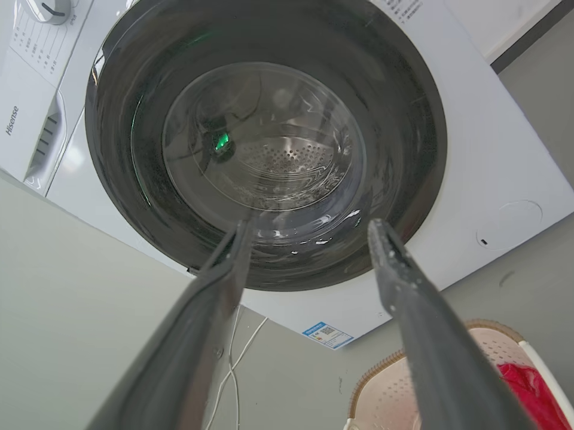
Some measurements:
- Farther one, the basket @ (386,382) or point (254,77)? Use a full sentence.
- In this photo, of the basket @ (386,382) and point (254,77), the more distant one is the basket @ (386,382).
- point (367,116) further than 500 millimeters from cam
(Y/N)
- N
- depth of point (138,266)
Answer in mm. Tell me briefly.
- Point (138,266) is at a depth of 1352 millimeters.
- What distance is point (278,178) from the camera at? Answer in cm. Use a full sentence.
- Seen from the camera, point (278,178) lies at a depth of 50.6 centimeters.
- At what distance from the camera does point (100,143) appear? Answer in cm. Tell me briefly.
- Point (100,143) appears at a camera distance of 42.2 centimeters.
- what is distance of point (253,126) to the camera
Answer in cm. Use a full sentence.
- Seen from the camera, point (253,126) lies at a depth of 45.2 centimeters.
